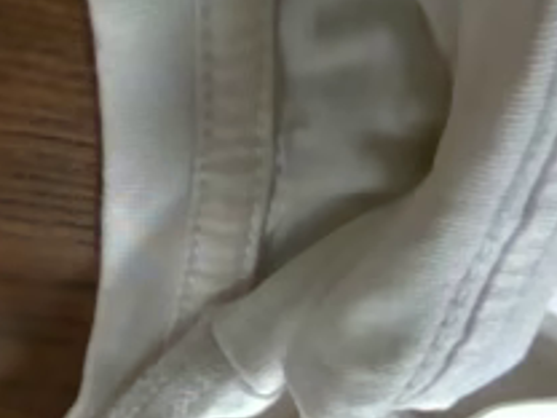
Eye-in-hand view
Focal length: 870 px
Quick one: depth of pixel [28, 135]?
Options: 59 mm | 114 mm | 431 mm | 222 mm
114 mm
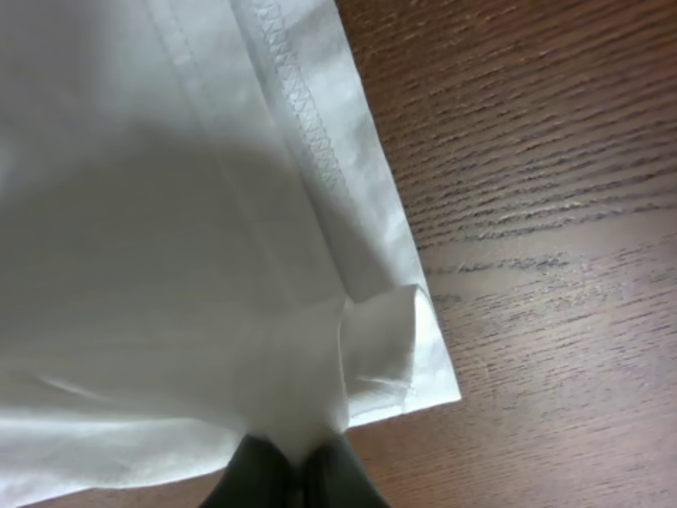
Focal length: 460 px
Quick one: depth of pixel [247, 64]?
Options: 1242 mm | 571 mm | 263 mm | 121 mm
121 mm
